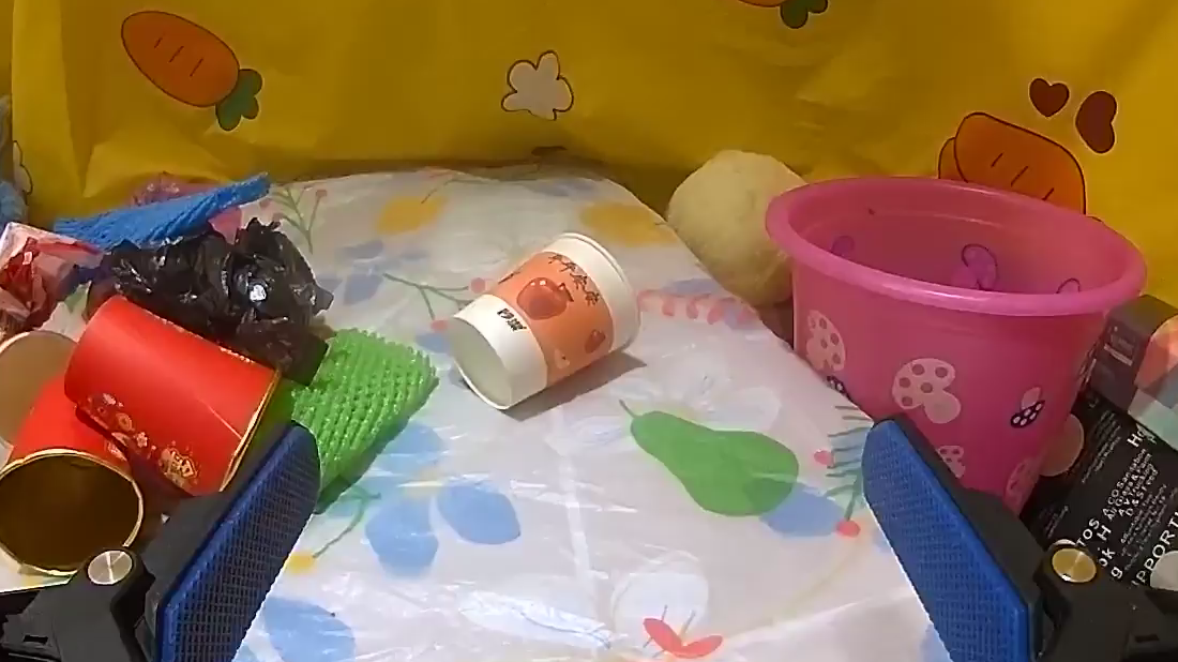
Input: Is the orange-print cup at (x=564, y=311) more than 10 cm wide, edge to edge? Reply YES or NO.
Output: NO
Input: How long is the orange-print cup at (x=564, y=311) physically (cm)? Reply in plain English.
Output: around 9.7 cm
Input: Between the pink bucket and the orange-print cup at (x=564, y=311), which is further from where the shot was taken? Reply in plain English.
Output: The orange-print cup is farther.
